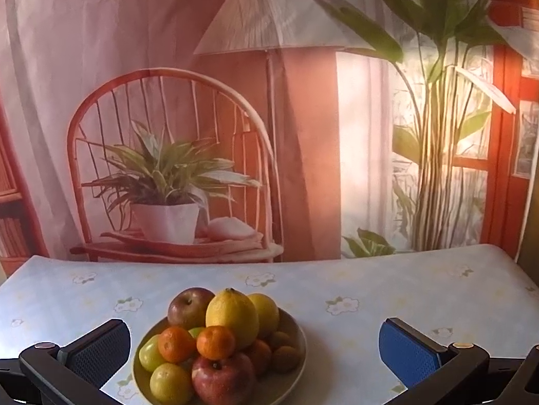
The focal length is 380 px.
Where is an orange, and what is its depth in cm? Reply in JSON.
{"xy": [176, 344], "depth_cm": 36.6}
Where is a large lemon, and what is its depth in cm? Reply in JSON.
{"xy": [230, 309], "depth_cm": 36.3}
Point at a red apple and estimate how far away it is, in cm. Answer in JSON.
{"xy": [225, 383], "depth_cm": 32.6}
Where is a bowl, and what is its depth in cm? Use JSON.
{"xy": [273, 388], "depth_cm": 37.4}
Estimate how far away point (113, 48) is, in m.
0.569
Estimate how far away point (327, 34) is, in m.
0.531
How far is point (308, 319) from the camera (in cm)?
47.4
